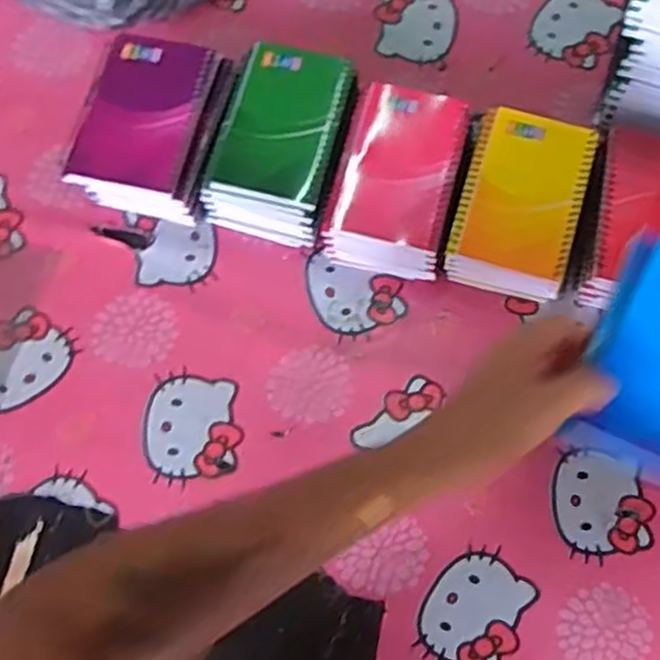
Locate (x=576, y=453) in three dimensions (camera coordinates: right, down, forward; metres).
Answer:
(0.191, 0.096, 0.549)

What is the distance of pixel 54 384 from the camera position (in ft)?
2.083

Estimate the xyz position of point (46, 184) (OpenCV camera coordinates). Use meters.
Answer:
(-0.231, -0.118, 0.694)

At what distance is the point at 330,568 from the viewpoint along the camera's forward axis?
552 mm

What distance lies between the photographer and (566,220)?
55.4 centimetres

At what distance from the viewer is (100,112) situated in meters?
0.644

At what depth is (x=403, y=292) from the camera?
24.07 inches

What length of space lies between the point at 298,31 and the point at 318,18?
22mm

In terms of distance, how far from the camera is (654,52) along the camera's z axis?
53.8cm

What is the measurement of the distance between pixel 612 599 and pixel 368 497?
0.246 meters

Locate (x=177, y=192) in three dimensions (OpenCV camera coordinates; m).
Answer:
(-0.111, -0.103, 0.619)

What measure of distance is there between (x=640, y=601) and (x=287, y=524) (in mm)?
294

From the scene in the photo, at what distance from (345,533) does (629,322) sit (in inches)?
8.12

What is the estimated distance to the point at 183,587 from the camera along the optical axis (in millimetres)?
390

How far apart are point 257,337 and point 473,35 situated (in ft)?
1.112

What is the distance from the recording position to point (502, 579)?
1.745 ft

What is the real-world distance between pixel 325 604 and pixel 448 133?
0.375 metres

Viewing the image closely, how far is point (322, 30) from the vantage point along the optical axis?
71.5cm
